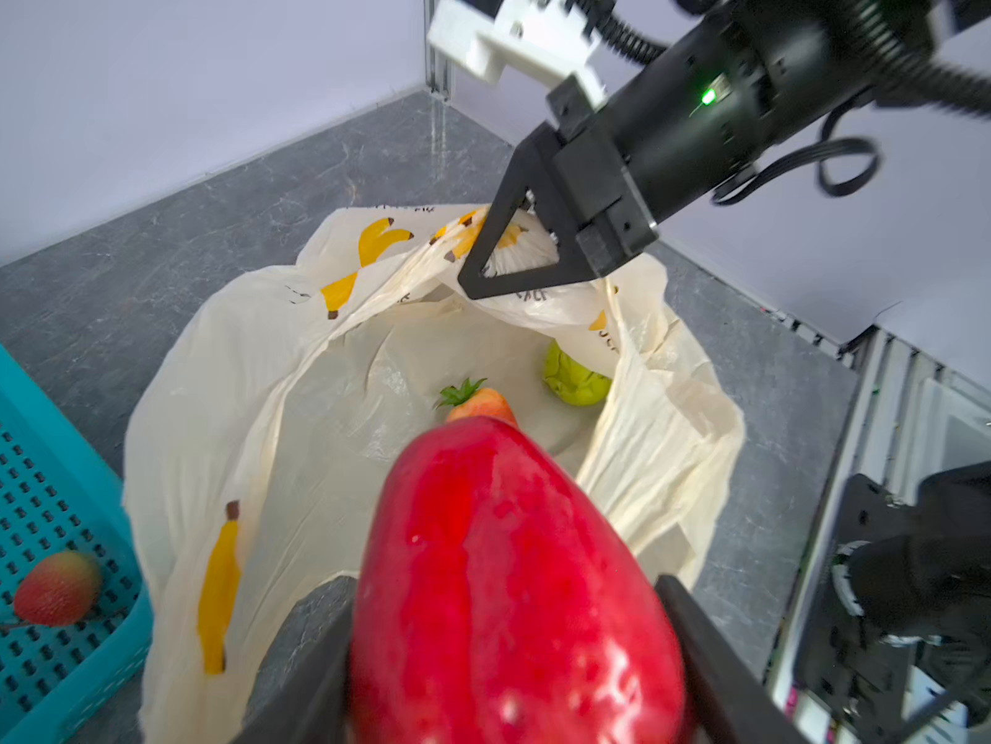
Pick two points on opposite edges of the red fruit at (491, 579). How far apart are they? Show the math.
True size ≈ 5.0 cm
Edges: (360, 578), (647, 581)
Size in the image = sqrt((647 - 360)^2 + (581 - 578)^2) = 287 px
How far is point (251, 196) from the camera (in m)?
0.481
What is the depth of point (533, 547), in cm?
7.0
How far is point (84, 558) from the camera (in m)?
0.264
